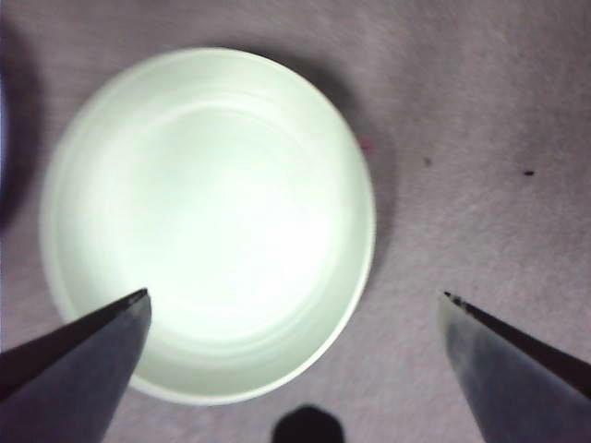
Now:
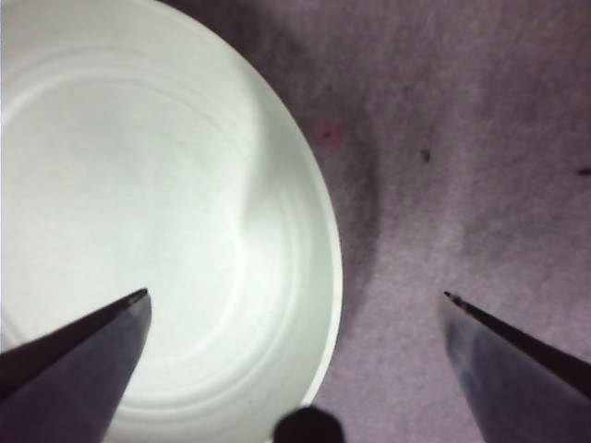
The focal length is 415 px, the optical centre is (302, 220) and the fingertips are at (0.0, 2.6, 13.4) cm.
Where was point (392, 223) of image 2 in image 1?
[404, 206]
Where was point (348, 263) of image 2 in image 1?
[377, 235]
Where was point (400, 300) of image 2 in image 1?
[408, 260]
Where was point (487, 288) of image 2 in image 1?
[467, 251]
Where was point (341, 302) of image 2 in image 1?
[370, 262]
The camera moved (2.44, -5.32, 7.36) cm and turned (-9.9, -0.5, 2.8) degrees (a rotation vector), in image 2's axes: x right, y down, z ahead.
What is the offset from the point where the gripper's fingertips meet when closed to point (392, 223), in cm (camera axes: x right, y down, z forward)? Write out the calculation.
Same point in image 1: (404, 206)
Lens distortion: small
Corrected for the turn = (404, 206) rotated by (9.9, 0.5, -2.8) degrees = (408, 128)
Disparity in y = 128 - 223 = -95 px
Pixels from centre = 128 - 220 = -92 px
Depth = (focal length * move down - pixels from centre * move ahead) / disparity = (415 * (-5.32) - (-92) * 7.36) / (-95) = (-2207.8 - (-677.12)) / (-95) = -1530.68 / (-95) = 16.1 cm
Right of the camera = (x - centre x) * depth / focal length = (392 - 302) * 16.1 / 415 = 3.5 cm
Down from the camera = (y - centre y) * depth / focal length = (223 - 220) * 16.1 / 415 = 0.1 cm
Offset = (right, down, depth) - fingertips = (3.5, 0.1, 16.1) - (0.0, 2.6, 13.4) = (3.5, -2.5, 2.7) cm
Between the fingers? no
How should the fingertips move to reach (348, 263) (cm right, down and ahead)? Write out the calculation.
Same point in image 1: (377, 235)
Lens distortion: small
Corrected for the turn = (377, 235) rotated by (9.9, 0.5, -2.8) degrees = (380, 159)
Disparity in y = 159 - 263 = -104 px
Pixels from centre = 159 - 220 = -61 px
Depth = (focal length * move down - pixels from centre * move ahead) / disparity = (415 * (-5.32) - (-61) * 7.36) / (-104) = (-2207.8 - (-448.96)) / (-104) = -1758.84 / (-104) = 16.9 cm
Right of the camera = (x - centre x) * depth / focal length = (348 - 302) * 16.9 / 415 = 1.9 cm
Down from the camera = (y - centre y) * depth / focal length = (263 - 220) * 16.9 / 415 = 1.8 cm
Offset = (right, down, depth) - fingertips = (1.9, 1.8, 16.9) - (0.0, 2.6, 13.4) = (1.9, -0.8, 3.5) cm
Between the fingers? no
